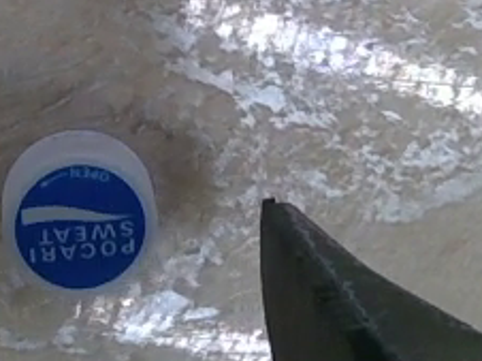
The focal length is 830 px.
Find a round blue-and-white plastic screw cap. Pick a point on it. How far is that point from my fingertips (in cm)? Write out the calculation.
Where the fingertips would meet: pixel (106, 212), depth ≈ 14.8 cm
Round blue-and-white plastic screw cap: pixel (79, 208), depth ≈ 15.5 cm
Forward = object depth − fingertip depth = 15.5 − 14.8 = 0.7 cm
Right of the fingertips ≈ -0.5 cm
Down from the fingertips ≈ 0.0 cm
Straight-line distance = √(forward² + right² + down²) = √(0.7² + (-0.5)² + 0.0²) = 0.9 cm
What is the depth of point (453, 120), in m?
0.178
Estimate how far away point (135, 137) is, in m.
0.171
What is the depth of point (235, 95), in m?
0.172
